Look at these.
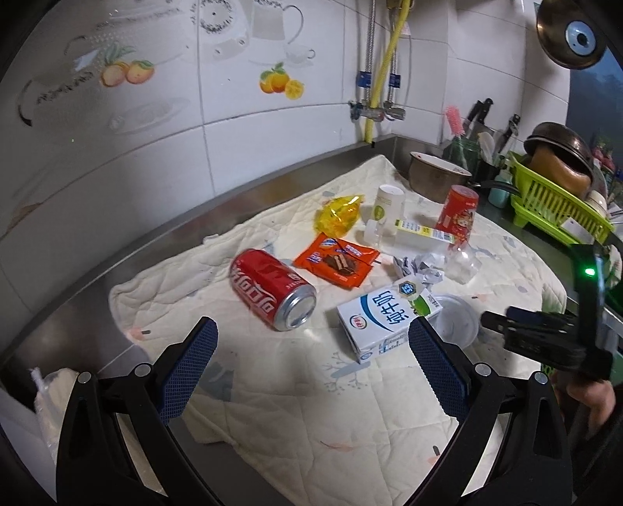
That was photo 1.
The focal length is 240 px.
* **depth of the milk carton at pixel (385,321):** 10 in
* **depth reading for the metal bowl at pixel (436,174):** 21 in
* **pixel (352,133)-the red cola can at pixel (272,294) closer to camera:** the red cola can at pixel (272,294)
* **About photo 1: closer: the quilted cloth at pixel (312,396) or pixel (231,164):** the quilted cloth at pixel (312,396)
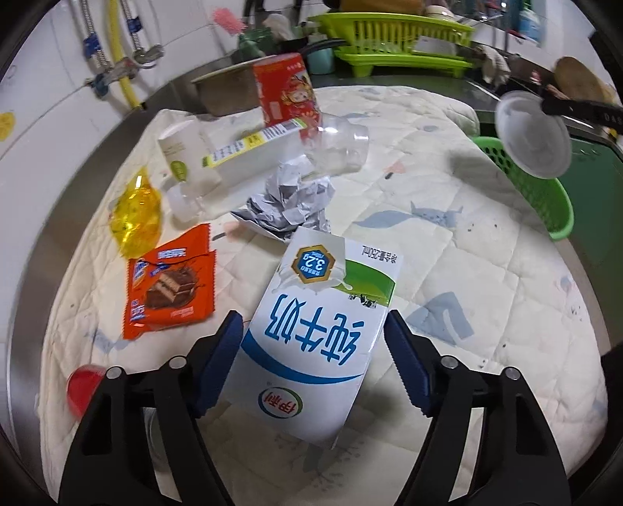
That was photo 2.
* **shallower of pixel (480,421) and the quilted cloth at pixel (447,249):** pixel (480,421)
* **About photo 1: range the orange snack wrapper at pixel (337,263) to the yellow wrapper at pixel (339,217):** 4 in
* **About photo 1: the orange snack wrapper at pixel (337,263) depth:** 14 in
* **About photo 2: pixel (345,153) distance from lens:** 9 in
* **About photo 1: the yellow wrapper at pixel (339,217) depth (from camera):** 17 in
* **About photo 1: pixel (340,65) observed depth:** 16 in
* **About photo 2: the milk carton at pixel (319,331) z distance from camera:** 4 in
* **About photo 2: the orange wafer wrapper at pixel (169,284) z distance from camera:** 7 in
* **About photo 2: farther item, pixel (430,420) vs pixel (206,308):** pixel (206,308)
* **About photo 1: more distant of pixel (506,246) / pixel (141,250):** pixel (506,246)
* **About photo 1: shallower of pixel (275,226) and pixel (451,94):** pixel (275,226)
